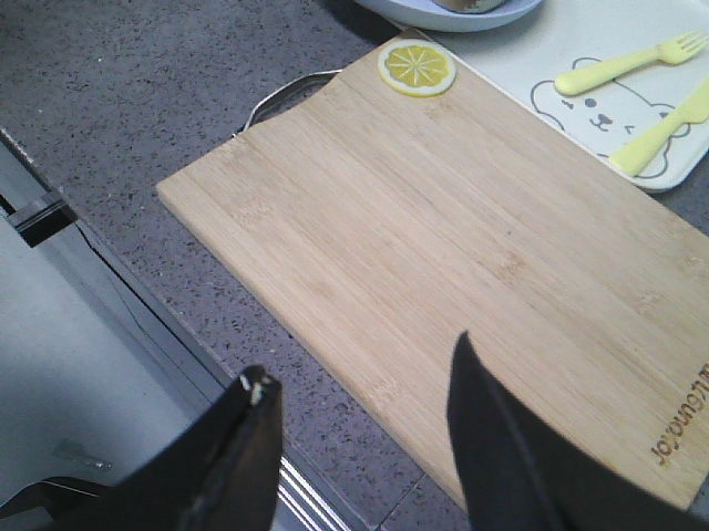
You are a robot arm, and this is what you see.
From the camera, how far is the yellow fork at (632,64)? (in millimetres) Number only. 448
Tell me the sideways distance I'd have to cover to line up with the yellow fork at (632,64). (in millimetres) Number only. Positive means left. -223
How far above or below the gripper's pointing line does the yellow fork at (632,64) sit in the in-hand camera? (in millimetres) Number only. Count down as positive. -57
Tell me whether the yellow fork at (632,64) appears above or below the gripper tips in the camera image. above
